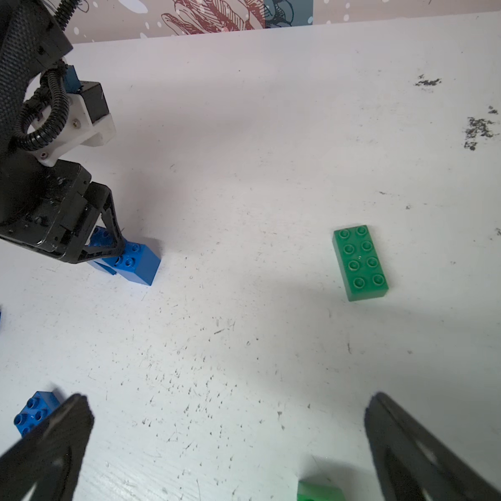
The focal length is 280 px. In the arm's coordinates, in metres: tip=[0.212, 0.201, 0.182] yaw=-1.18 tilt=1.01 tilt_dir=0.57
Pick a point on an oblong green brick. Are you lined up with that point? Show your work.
Oblong green brick: pixel (361, 263)
Where the gripper would land if lowered vertically: (282, 417)
Error right in the image ≈ 0.084 m
Error up in the image ≈ 0.116 m
Image right, in the arm's axes = (cos(yaw), sin(yaw)) = (cos(-1.18), sin(-1.18)) = (0.381, -0.925)
Image up, in the arm's axes = (-sin(yaw), cos(yaw)) = (0.925, 0.381)
Move = error right × image right + error up × image up = 0.084 × (0.381, -0.925) + 0.116 × (0.925, 0.381) = (0.139, -0.034) m
Target = tip + move = (0.212, 0.201) + (0.139, -0.034) = (0.351, 0.167) m
Length of the move = √(0.139² + (-0.034)²) = 0.143 m
Lined up (within 0.02 m)? 0.143 ≥ 0.02, so no
